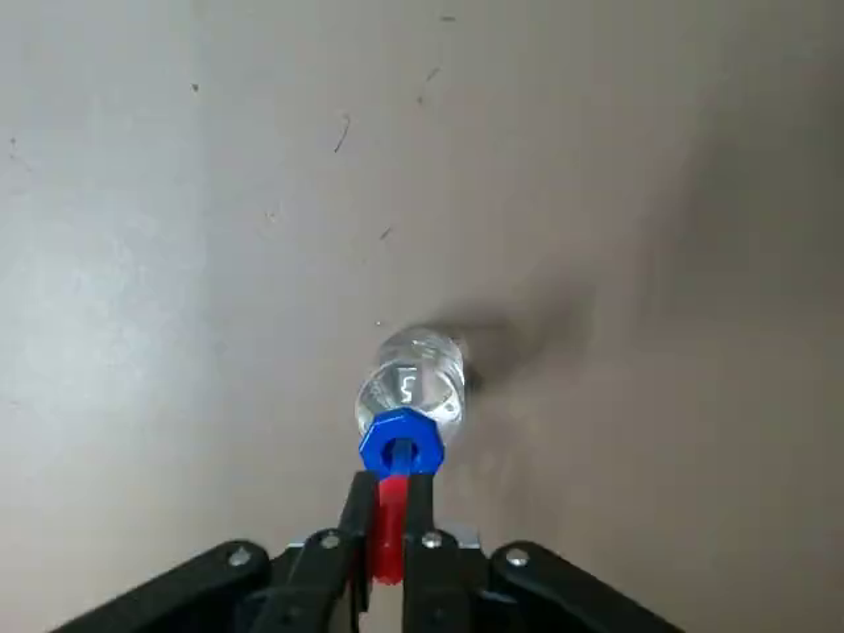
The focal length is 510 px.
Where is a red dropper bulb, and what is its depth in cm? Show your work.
Pixel: (387, 541)
Opposite edges: (386, 583), (392, 476)
Size in pixels = √((392 − 386)² + (583 − 476)²) = 107 px
True size ≈ 3.0 cm
Distance from the camera = focal length × true size / size in pixels = 510 × 3.0 / 107 = 14.3 cm
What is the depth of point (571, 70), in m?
0.271
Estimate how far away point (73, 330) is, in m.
0.324
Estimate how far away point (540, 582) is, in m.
0.093
